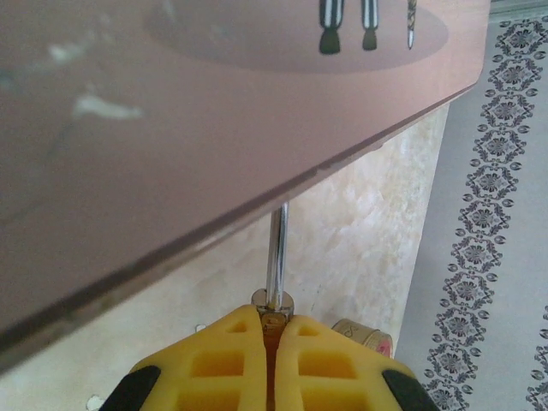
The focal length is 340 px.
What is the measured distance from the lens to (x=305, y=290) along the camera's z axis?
0.791 feet

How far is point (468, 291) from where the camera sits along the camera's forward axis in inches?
21.06

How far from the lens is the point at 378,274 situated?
373mm

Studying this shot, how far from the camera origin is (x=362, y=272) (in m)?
0.332

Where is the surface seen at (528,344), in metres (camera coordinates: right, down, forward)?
(0.379, 0.198, 0.485)

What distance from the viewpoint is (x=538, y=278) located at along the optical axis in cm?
48.9

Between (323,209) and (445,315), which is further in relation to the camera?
(445,315)

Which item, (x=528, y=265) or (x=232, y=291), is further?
(x=528, y=265)

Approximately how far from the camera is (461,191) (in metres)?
0.561

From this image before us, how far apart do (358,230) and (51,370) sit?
0.819 feet

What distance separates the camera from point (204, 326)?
0.536 feet

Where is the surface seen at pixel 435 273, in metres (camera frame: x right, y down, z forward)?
(0.282, 0.110, 0.565)

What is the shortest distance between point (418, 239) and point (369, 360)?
48.6 centimetres

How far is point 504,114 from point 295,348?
2.073 feet

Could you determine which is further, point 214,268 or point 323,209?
point 323,209

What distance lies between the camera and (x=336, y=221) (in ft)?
0.862

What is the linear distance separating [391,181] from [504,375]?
0.381m
